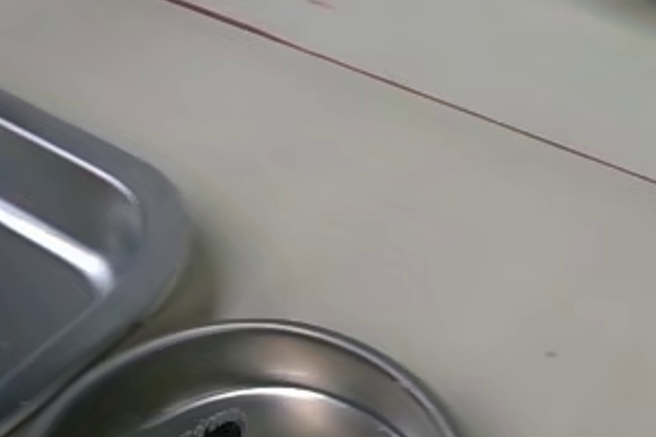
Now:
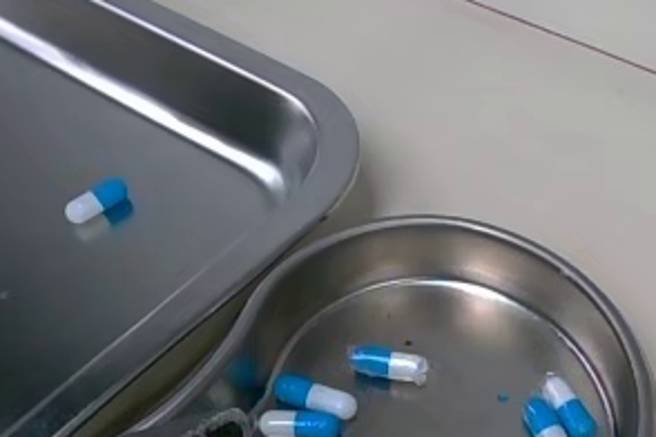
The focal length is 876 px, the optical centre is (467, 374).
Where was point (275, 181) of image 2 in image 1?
[100, 277]
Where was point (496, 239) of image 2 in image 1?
[332, 346]
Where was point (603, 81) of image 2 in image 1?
[481, 150]
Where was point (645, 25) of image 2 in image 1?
[533, 87]
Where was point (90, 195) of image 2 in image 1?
out of view
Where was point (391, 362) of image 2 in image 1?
out of view
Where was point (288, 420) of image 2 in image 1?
out of view
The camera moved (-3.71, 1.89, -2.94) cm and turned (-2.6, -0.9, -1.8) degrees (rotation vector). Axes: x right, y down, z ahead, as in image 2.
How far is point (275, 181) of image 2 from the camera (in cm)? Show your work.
In image 1: (100, 277)
Lens distortion: small
With the camera's turn undone = (100, 277) rotated by (2.6, 0.9, 1.8) degrees = (118, 226)
Shift in x = 118 - 275 = -157 px
Pixels from centre = 118 - 467 = -349 px
Depth = (focal length * move right - pixels from centre * move ahead) / shift = (876 * (-3.71) - (-349) * (-2.94)) / (-157) = (-3249.96 - 1026.06) / (-157) = -4276.02 / (-157) = 27.2 cm
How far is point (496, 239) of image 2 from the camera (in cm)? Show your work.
In image 1: (332, 346)
Lens distortion: small
With the camera's turn undone = (332, 346) rotated by (2.6, 0.9, 1.8) degrees = (347, 302)
Shift in x = 347 - 496 = -149 px
Pixels from centre = 347 - 467 = -120 px
Depth = (focal length * move right - pixels from centre * move ahead) / shift = (876 * (-3.71) - (-120) * (-2.94)) / (-149) = (-3249.96 - 352.8) / (-149) = -3602.76 / (-149) = 24.2 cm
